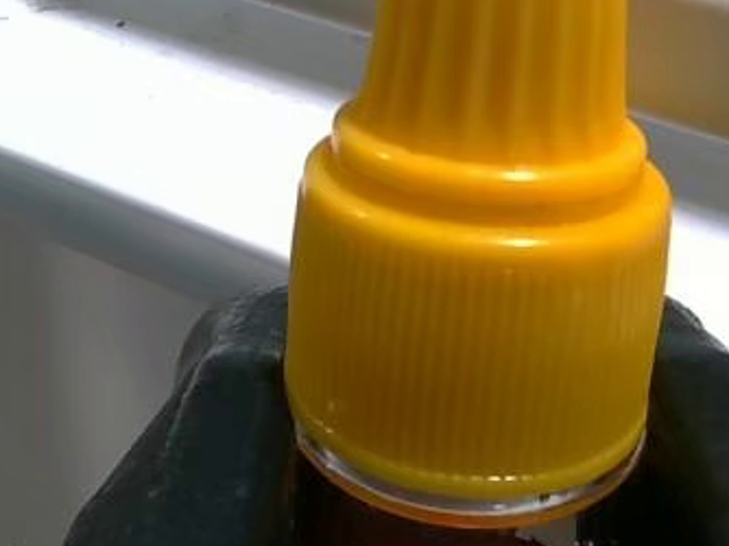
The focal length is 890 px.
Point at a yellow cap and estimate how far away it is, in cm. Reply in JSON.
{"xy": [479, 236], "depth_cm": 5.6}
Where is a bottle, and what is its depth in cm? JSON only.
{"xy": [479, 285], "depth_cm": 5.6}
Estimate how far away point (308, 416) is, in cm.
6.4
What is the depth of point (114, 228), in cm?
12.7
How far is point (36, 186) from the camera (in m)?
0.133
